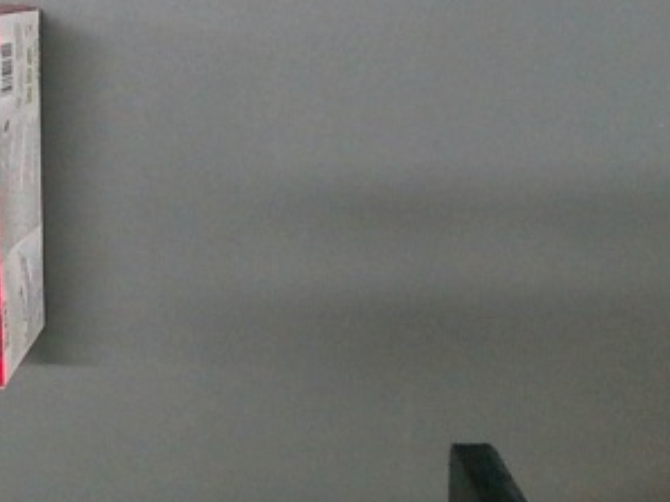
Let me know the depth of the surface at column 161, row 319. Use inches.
The depth is 21.8 in.
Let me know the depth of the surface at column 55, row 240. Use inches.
The depth is 21.0 in.
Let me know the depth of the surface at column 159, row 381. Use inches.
The depth is 22.3 in.
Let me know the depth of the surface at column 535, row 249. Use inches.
The depth is 22.2 in.
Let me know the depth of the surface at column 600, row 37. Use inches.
The depth is 20.8 in.
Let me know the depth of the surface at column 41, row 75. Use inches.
The depth is 19.7 in.
